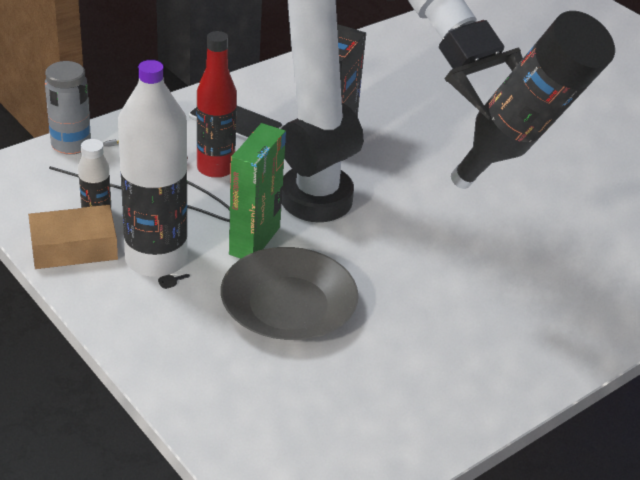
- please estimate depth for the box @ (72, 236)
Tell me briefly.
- The box @ (72, 236) sits about 1.6 m away.
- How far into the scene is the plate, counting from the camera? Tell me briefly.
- The camera is 1.6 m from the plate.
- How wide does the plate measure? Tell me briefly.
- Somewhere near 0.2 m.
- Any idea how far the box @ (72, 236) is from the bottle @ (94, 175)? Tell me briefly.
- 0.1 m
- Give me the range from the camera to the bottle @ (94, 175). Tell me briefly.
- Maybe 1.6 m.
